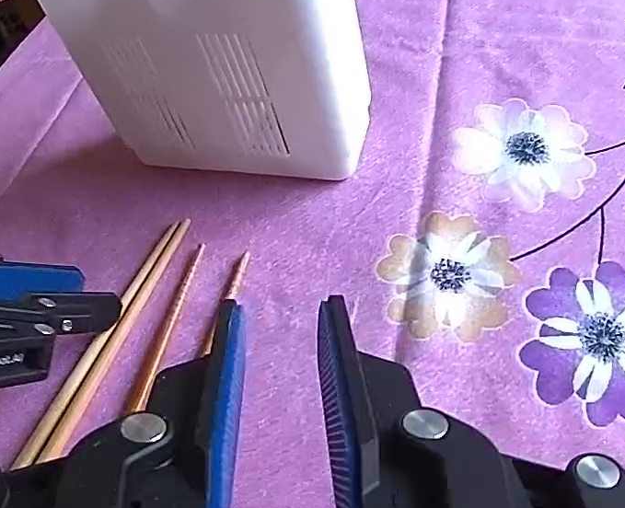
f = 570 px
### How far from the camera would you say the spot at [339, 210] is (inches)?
10.9 in.

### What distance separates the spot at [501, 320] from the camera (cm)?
22.8 cm.

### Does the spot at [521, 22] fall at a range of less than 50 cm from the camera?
Yes.

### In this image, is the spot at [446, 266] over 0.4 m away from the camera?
No.

